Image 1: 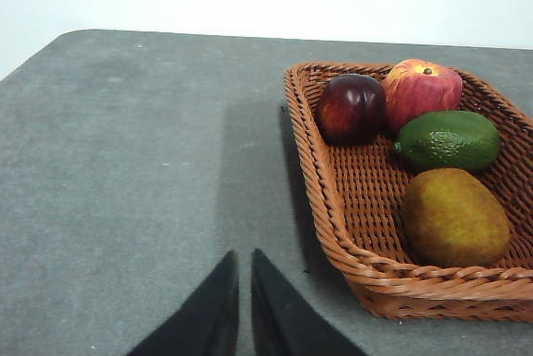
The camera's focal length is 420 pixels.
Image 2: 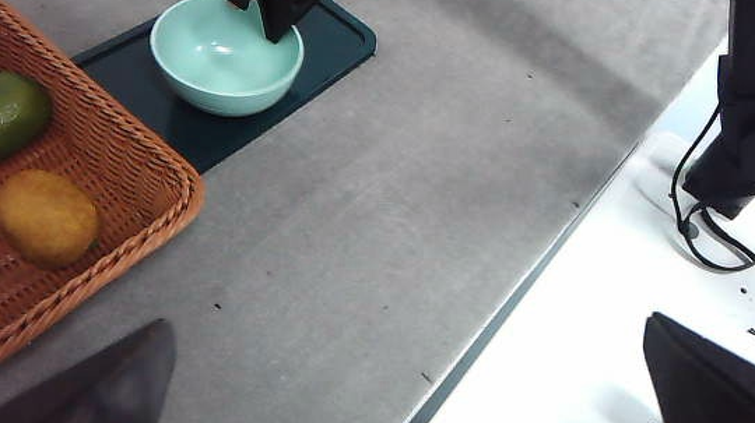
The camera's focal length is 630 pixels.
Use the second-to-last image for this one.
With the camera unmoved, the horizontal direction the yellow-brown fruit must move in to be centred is left.
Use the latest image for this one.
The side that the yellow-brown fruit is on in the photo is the left.
